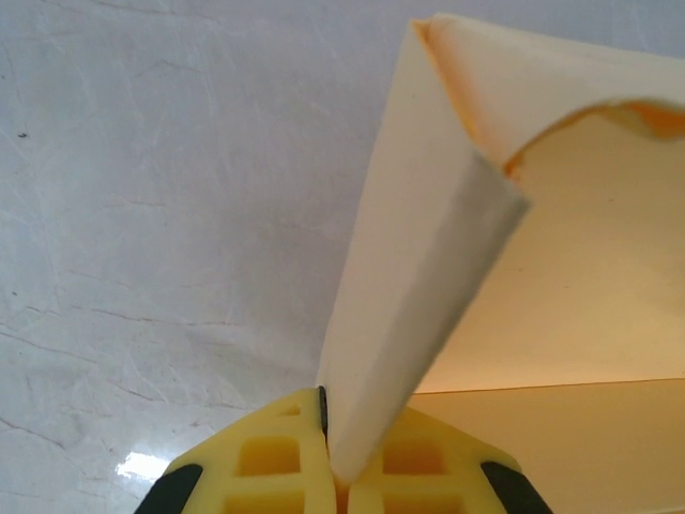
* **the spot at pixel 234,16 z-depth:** 12.5 cm.
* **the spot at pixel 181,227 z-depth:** 12.6 cm.
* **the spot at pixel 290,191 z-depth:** 13.0 cm.
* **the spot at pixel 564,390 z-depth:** 13.0 cm.
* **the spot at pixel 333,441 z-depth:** 6.6 cm.
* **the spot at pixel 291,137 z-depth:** 12.9 cm.
